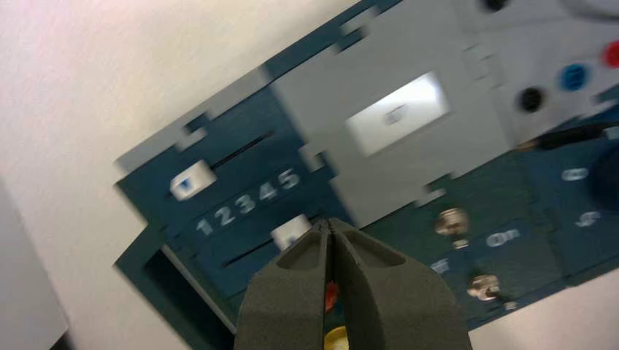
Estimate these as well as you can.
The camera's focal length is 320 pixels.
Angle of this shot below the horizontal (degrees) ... 73
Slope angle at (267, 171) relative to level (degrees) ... 1
